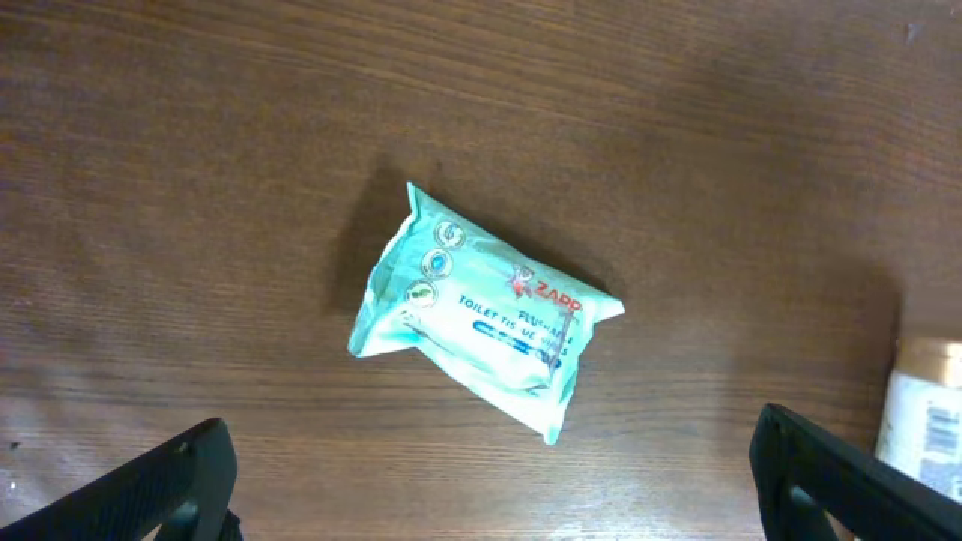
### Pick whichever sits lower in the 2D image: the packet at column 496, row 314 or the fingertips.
The fingertips.

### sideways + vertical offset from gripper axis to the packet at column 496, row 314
Right: 8 millimetres, down: 43 millimetres.

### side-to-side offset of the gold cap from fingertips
Right: 294 millimetres.

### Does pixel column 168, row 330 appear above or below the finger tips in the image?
Above.

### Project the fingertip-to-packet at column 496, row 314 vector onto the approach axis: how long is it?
120 millimetres.

